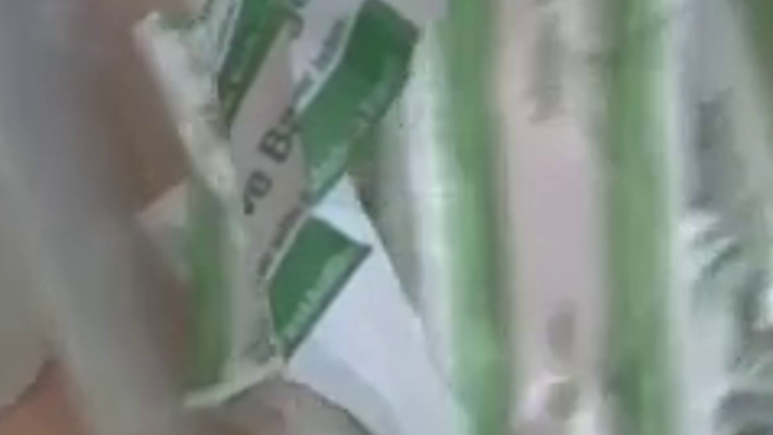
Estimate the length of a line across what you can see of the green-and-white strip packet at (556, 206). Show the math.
Real span ≈ 3.3 cm
Edge pixels: (417, 206), (683, 206)
Span in pixels = 683 - 417 = 266 px
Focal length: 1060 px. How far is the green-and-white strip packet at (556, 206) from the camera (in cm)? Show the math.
Depth = focal length * real span / span in pixels = 1060 * 3.3 / 266 = 13.2 cm
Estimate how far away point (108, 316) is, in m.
0.187
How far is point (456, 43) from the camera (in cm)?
13.0
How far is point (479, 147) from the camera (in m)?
0.131
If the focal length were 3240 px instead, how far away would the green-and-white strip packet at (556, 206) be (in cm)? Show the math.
Depth = focal length * real span / span in pixels = 3240 * 3.3 / 266 = 40.2 cm
